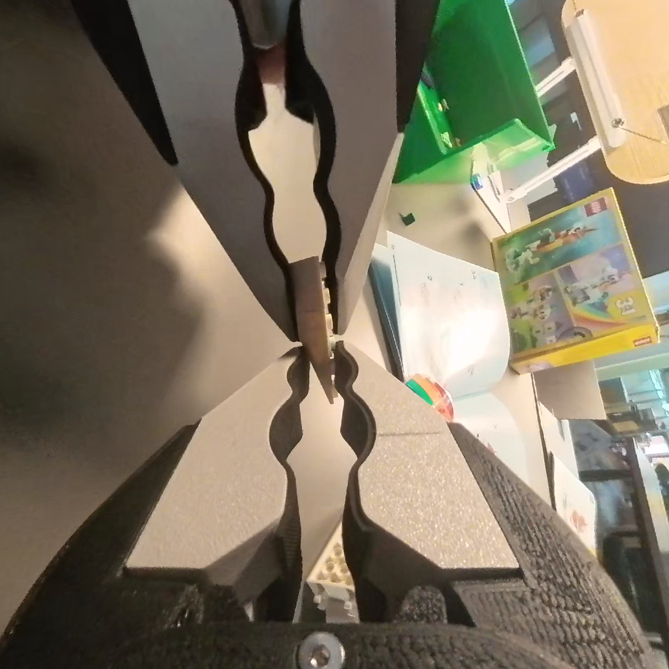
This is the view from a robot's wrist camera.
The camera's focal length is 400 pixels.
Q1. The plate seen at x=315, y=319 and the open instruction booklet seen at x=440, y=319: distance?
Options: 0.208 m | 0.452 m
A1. 0.208 m

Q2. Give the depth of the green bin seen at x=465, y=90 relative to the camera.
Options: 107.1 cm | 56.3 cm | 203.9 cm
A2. 56.3 cm

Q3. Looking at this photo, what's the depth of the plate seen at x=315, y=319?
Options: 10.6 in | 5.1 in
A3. 5.1 in

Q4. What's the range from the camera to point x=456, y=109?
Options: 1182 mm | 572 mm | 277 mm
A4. 572 mm

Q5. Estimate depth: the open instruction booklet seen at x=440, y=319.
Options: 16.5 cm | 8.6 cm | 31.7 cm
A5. 31.7 cm

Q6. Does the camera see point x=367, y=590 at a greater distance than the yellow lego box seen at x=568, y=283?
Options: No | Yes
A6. No

